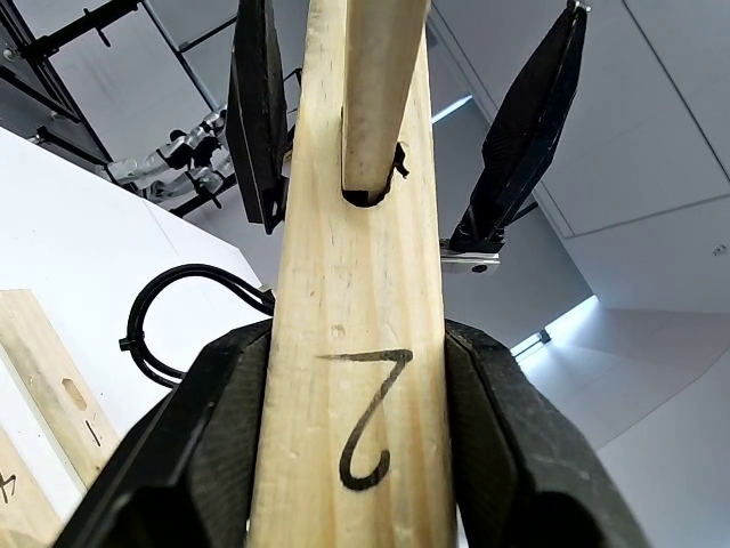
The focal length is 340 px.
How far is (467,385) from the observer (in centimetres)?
7.0

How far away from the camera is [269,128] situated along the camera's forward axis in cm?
11.7

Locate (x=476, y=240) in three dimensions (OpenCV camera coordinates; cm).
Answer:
(4.8, -2.6, 15.0)

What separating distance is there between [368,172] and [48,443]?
339mm

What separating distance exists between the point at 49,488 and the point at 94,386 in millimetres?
115

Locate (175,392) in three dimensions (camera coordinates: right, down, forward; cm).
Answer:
(-3.4, 1.7, 6.2)

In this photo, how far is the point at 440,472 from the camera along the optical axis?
71mm

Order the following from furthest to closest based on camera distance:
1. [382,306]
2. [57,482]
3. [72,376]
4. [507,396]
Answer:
[72,376], [57,482], [382,306], [507,396]

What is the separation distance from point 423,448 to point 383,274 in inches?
1.63

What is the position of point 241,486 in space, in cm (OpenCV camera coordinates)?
(-2.4, 3.6, 6.6)

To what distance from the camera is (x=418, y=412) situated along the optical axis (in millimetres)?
76

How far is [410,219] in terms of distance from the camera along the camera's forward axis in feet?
0.31

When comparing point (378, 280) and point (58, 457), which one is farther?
point (58, 457)

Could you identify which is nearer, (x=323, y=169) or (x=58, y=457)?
(x=323, y=169)

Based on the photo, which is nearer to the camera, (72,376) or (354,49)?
(354,49)

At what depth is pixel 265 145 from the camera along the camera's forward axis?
0.12 meters

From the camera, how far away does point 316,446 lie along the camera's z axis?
73 mm

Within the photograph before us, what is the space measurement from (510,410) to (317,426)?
0.04 m

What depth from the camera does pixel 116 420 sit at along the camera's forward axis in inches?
13.56

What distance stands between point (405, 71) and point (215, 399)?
7.2 cm

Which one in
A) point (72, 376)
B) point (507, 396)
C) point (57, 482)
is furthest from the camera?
point (72, 376)

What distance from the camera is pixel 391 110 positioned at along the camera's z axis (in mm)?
76
